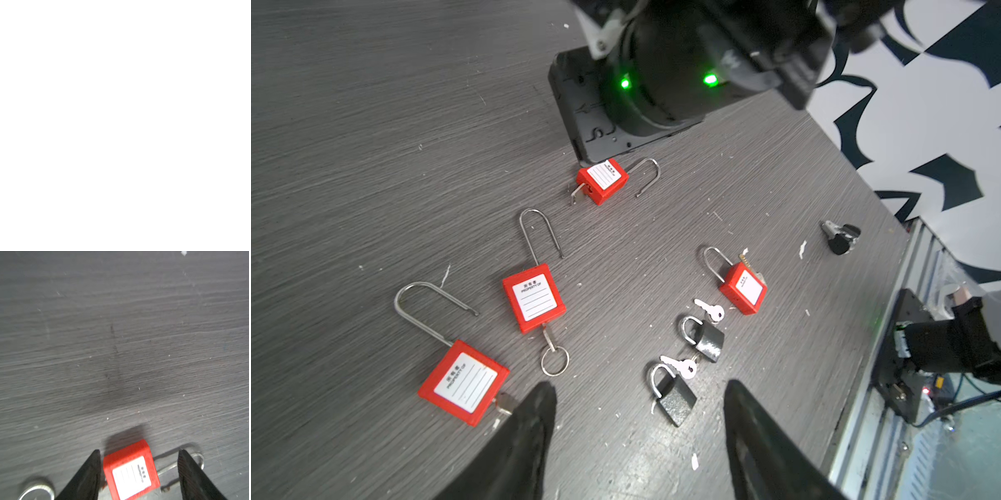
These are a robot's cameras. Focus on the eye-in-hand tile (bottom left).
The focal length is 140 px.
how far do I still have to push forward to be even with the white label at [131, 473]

0.7 in

